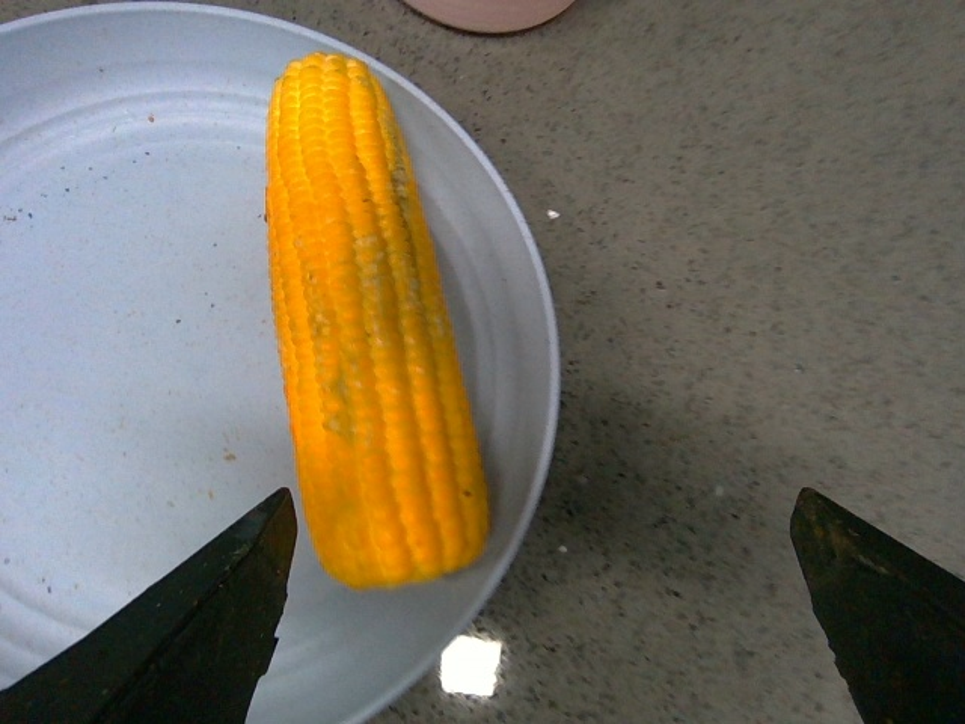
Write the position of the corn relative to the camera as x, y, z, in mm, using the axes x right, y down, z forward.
(-24, 16, 148)

